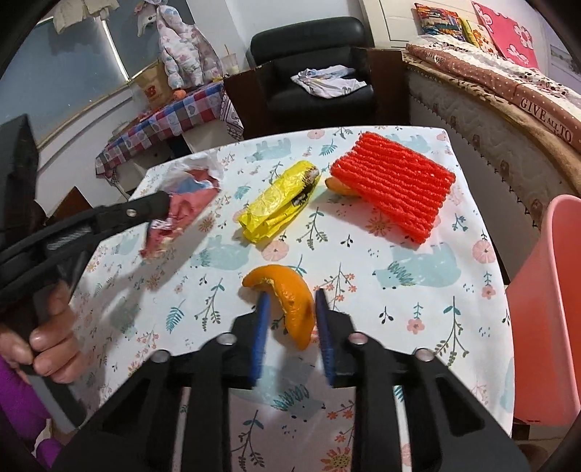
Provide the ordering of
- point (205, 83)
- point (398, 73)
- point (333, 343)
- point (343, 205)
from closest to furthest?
point (333, 343), point (343, 205), point (398, 73), point (205, 83)

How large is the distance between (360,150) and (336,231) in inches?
2.79

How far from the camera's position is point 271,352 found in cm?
12.9

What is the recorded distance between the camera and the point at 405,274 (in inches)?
5.44

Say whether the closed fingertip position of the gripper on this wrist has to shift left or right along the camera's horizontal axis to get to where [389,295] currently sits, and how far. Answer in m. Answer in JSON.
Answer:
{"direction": "right", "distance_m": 0.063}

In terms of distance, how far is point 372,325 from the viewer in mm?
124

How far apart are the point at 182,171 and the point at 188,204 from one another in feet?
0.099

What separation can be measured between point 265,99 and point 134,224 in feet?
3.596

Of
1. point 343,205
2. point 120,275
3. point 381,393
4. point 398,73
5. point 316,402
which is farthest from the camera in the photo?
point 398,73

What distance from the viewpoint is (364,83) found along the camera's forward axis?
2.840ft

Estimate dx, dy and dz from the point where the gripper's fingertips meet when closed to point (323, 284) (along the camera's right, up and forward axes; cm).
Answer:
(2.1, 0.5, 2.3)

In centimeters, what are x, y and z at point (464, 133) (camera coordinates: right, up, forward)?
(58.5, 35.7, 52.0)

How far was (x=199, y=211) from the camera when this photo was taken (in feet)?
0.559

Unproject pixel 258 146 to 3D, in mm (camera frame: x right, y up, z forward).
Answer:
(-47, 132, 299)

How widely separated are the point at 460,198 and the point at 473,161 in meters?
0.614

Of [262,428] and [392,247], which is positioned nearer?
[262,428]

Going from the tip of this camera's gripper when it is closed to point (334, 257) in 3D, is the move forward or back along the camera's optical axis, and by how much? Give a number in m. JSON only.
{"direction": "forward", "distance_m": 0.034}

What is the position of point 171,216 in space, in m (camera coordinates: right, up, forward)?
(-0.095, 0.018, 0.157)

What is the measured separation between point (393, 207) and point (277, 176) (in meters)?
0.142

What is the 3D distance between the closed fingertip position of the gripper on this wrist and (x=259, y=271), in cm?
3.0

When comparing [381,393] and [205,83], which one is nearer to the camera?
[381,393]

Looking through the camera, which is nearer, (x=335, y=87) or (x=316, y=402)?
(x=316, y=402)

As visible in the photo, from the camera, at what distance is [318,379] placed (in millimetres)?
111

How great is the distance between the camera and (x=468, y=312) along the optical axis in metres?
0.104

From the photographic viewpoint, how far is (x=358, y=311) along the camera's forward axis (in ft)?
0.434

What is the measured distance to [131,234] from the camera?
27.1 centimetres

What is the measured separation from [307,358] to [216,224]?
16.1 cm
